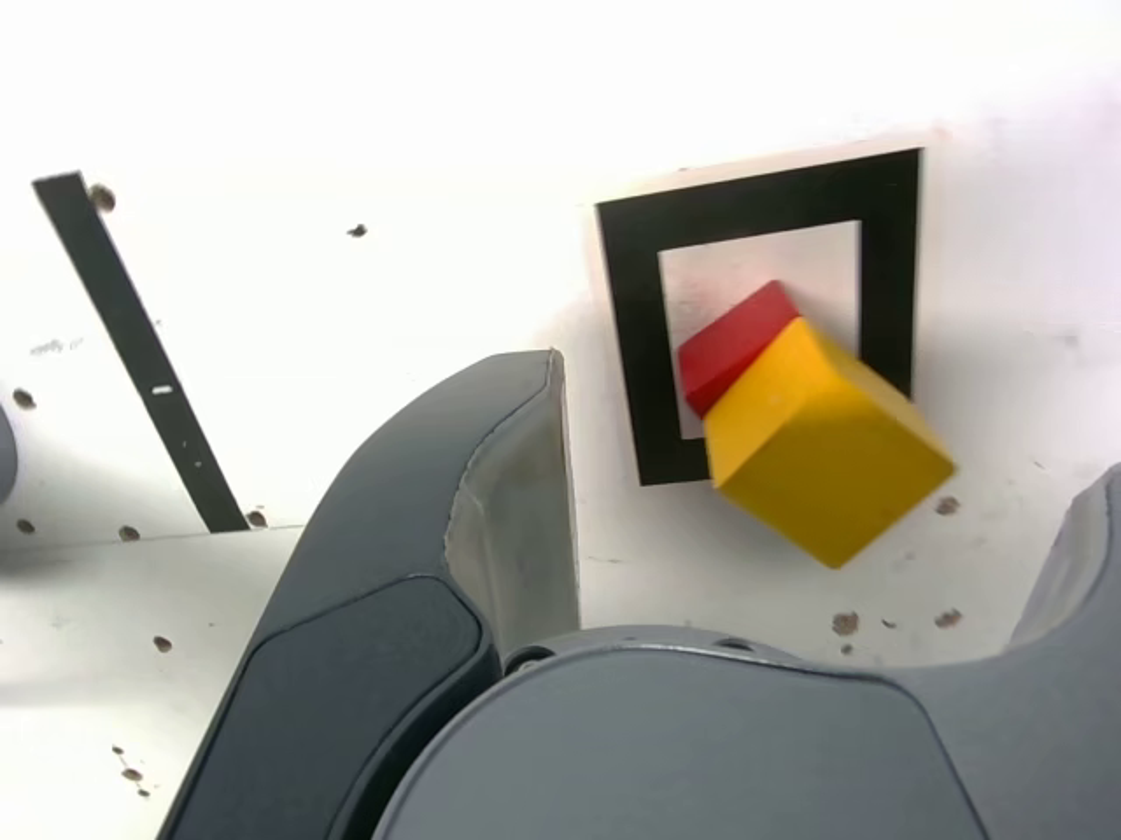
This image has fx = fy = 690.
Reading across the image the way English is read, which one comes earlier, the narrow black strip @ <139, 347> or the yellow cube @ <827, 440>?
The narrow black strip.
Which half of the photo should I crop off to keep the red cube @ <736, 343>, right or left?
Left.
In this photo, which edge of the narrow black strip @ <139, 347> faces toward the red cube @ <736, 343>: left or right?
Right.
